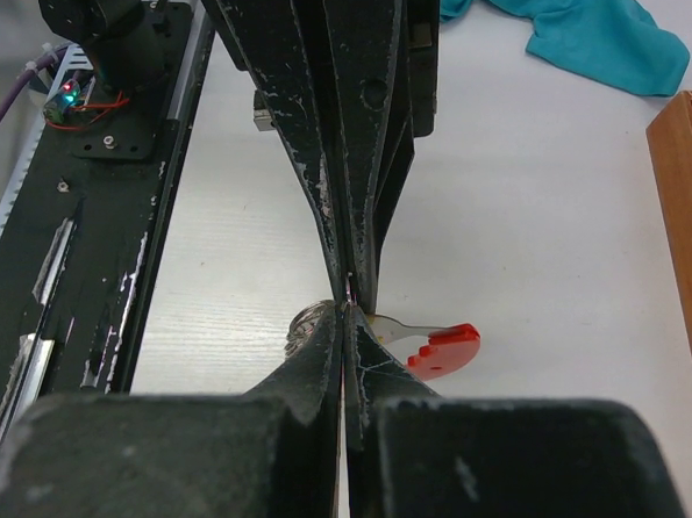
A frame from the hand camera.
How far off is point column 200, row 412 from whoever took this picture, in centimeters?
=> 3.3
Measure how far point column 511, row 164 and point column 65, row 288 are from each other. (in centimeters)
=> 37.1
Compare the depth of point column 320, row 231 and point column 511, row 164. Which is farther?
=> point column 511, row 164
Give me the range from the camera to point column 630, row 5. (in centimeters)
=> 42.9
